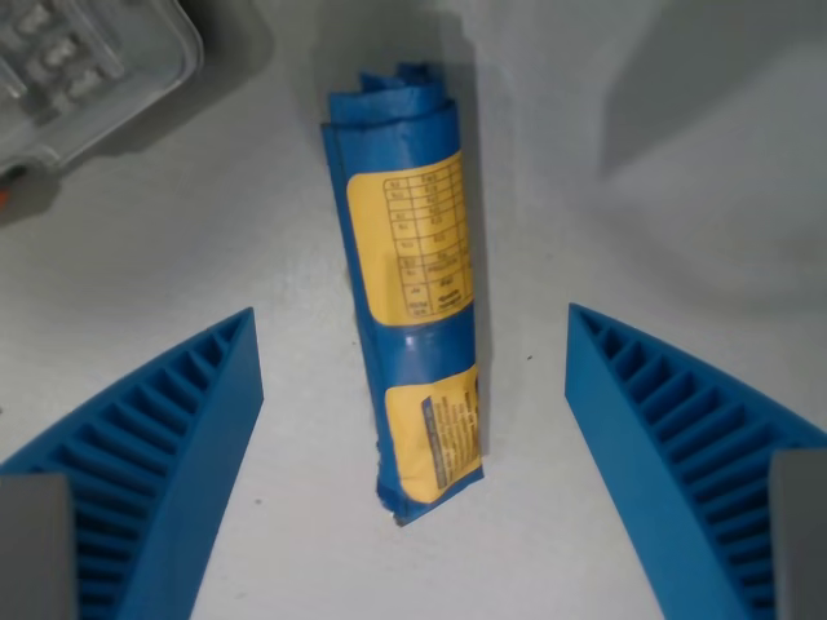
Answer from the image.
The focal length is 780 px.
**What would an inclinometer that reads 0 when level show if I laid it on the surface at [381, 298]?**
26 degrees

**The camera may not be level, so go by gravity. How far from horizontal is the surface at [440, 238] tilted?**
22 degrees

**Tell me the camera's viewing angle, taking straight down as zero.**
25 degrees

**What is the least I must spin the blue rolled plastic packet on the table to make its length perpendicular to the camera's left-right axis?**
5 degrees

